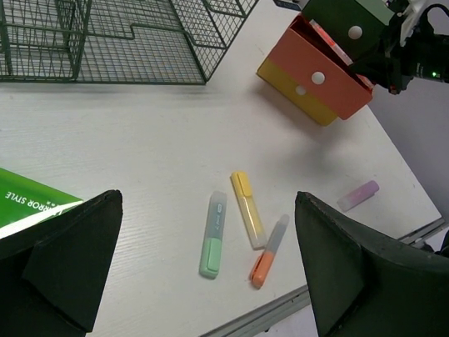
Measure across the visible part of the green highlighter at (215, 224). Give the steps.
Actual size ≈ 11.9 cm
Edges: (208, 277), (220, 192)
Apparent size = √((220 - 208)² + (277 - 192)²) = 86 px
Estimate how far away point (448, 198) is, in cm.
75.6
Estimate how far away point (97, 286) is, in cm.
12.0
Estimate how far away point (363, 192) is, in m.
0.614
